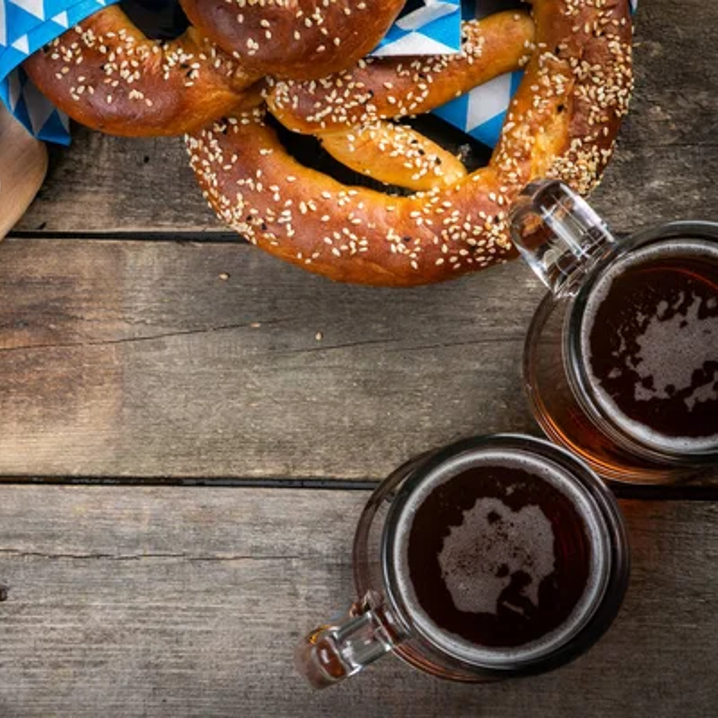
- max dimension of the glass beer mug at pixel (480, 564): 0.139 m
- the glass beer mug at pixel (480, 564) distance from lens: 0.627 m
